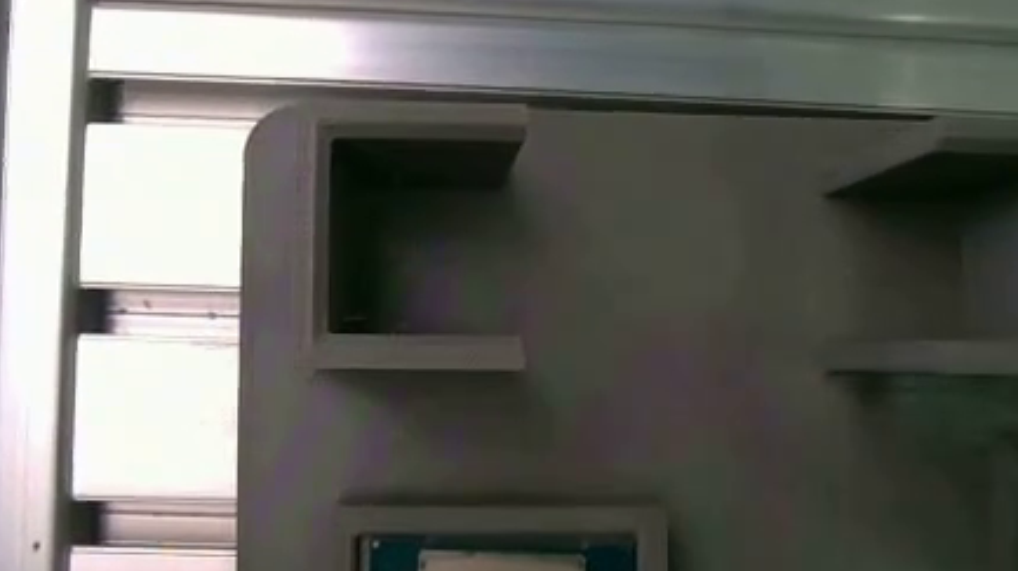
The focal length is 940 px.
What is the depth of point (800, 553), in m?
0.17
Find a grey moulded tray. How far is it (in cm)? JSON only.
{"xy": [993, 236], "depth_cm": 16.6}
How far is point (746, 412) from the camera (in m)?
0.17
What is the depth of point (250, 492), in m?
0.17
